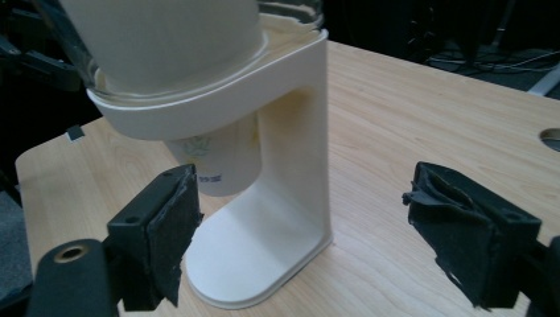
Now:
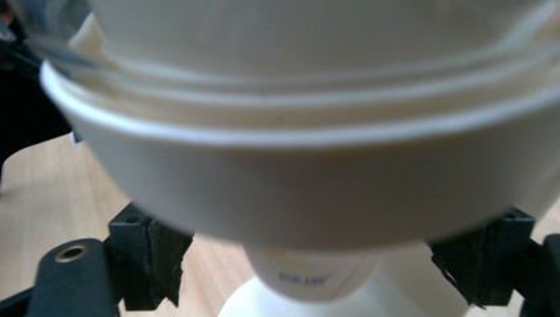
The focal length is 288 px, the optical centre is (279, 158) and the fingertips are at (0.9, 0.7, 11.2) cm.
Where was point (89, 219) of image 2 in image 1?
[94, 194]
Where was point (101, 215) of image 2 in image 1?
[103, 191]
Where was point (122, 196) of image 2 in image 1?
[118, 175]
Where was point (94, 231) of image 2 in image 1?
[100, 203]
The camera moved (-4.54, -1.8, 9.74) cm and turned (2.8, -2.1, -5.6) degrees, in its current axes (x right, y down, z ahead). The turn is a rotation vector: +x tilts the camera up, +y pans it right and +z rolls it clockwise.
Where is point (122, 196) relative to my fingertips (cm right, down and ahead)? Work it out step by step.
Match in image 1: (118, 175)
Lens distortion: small
Without the rotation = (118, 175) rotated by (-2.8, 2.1, 5.6) degrees = (130, 174)
Disparity in y = 174 − 196 = -22 px
Pixels from centre = 174 − 158 = 16 px
Depth = (focal length × move down − pixels from centre × move ahead) / disparity = (288 × (-1.8) − 16 × 9.74) / (-22) = (-518.4 − 155.84) / (-22) = -674.24 / (-22) = 30.6 cm
Right of the camera = (x − centre x) × depth / focal length = (122 − 279) × 30.6 / 288 = -16.7 cm
Down from the camera = (y − centre y) × depth / focal length = (196 − 158) × 30.6 / 288 = 4.0 cm
Offset = (right, down, depth) − fingertips = (-16.7, 4.0, 30.6) − (0.9, 0.7, 11.2) = (-17.6, 3.3, 19.4) cm
Would closing now pinch that exact spot? no
